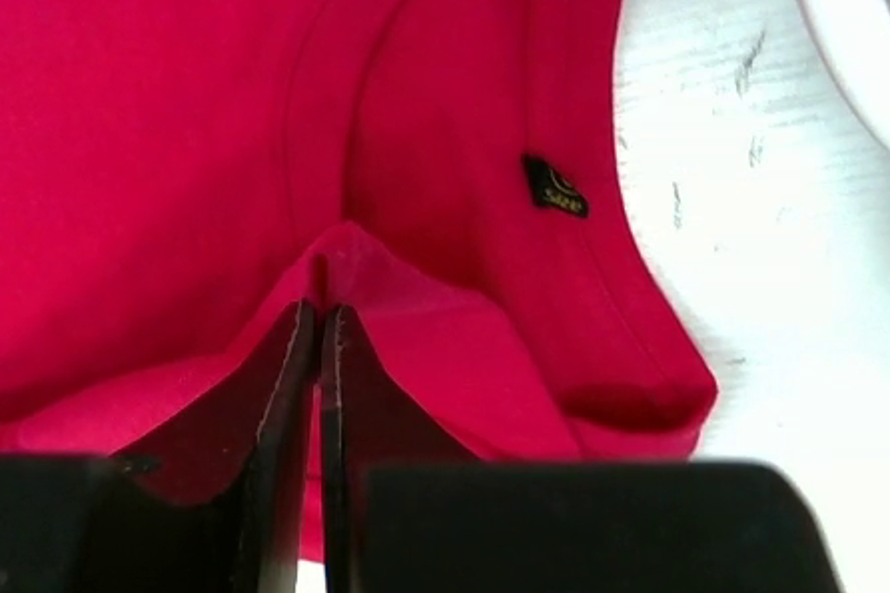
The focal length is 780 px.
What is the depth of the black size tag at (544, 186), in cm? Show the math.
Real span ≈ 2.0 cm
Edge pixels: (523, 166), (577, 216)
Span in the image = sqrt((577 - 523)^2 + (216 - 166)^2) = 74 px
Distance = focal length * real span / span in the image = 780 * 2.0 / 74 = 21.1 cm
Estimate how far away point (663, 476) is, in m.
0.033
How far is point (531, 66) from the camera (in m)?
0.208
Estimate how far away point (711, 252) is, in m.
0.224
